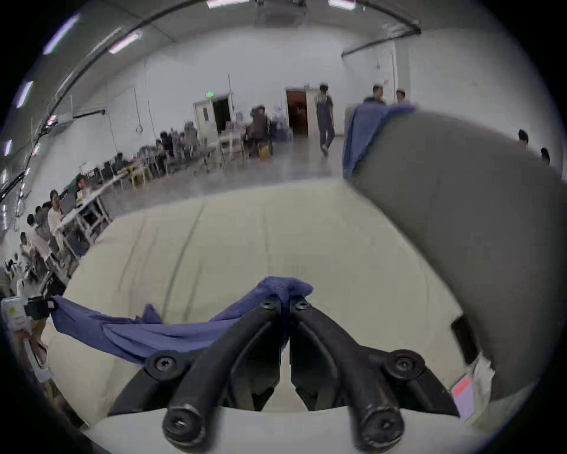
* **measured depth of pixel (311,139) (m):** 5.718
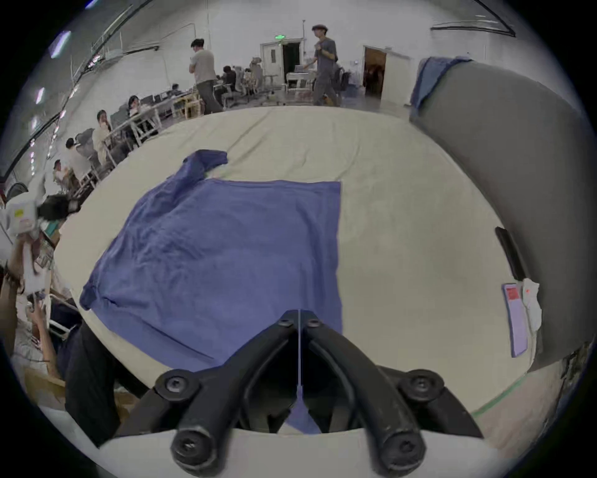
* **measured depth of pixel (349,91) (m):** 3.997
